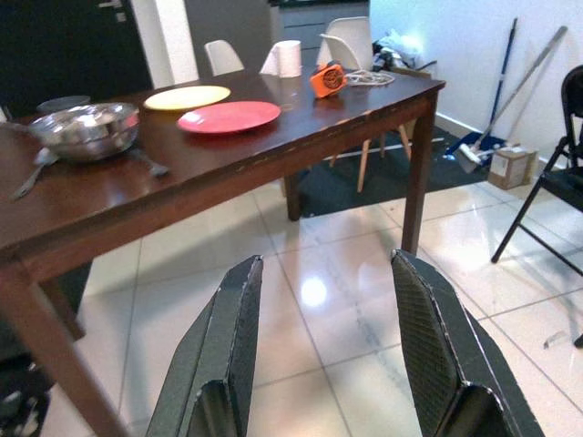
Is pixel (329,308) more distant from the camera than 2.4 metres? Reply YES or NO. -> NO
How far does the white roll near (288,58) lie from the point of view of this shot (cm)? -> 110.9 centimetres
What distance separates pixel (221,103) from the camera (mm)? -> 920 millimetres
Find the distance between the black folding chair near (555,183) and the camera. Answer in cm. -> 116.7 centimetres
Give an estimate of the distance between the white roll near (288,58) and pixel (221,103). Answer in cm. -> 31.5 centimetres
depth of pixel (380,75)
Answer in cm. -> 103.6 centimetres
